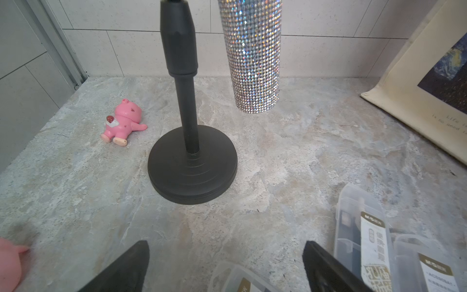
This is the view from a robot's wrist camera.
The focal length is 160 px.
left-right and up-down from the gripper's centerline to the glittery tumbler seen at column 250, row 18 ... 1.4 cm to the right, 11.1 cm up
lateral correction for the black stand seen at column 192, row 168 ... 4.1 cm to the left
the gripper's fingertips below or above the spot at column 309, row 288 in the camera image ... above
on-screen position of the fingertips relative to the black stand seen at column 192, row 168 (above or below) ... below
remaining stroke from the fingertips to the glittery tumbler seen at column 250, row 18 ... 5.9 cm
